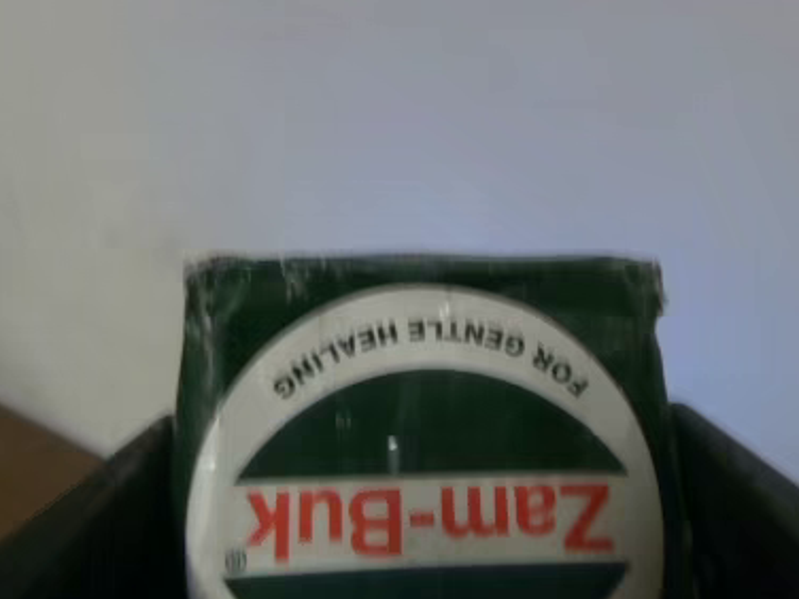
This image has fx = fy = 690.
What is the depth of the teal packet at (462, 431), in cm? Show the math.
True size ~ 5.9 cm
Edge pixels: (177, 431), (670, 431)
Apparent size = 670 - 177 = 493 px
Depth = focal length * true size / apparent size = 690 * 5.9 / 493 = 8.3 cm
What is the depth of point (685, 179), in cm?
19.5
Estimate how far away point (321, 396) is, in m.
0.08
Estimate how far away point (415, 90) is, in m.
0.22
